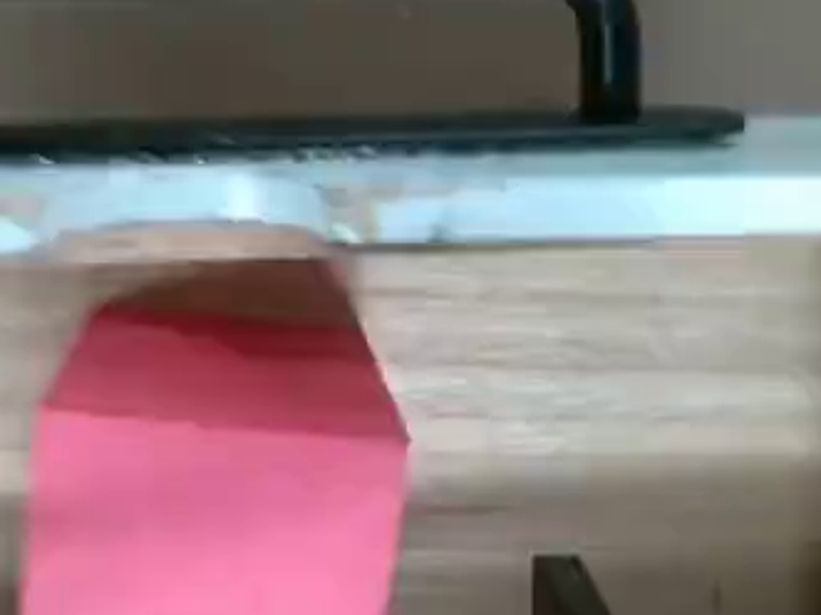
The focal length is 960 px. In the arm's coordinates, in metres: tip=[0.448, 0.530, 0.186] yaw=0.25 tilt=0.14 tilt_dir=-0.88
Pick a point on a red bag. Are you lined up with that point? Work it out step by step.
Red bag: pixel (209, 534)
Where the gripper would land: (258, 563)
Gap right in the image ≈ -0.007 m
Gap up in the image ≈ 0.012 m
Image right, in the arm's axes = (cos(yaw), sin(yaw)) = (cos(0.25), sin(0.25)) = (0.969, 0.247)
Image up, in the arm's axes = (-sin(yaw), cos(yaw)) = (-0.247, 0.969)
Move = gap right · image right + gap up · image up = -0.007 · (0.969, 0.247) + 0.012 · (-0.247, 0.969) = (-0.010, 0.010) m
Goal = tip + move = (0.448, 0.530) + (-0.010, 0.010) = (0.438, 0.540) m
Length of the move = √((-0.010)² + 0.010²) = 0.014 m
Lined up (within 0.02 m)? 0.014 < 0.02, so yes
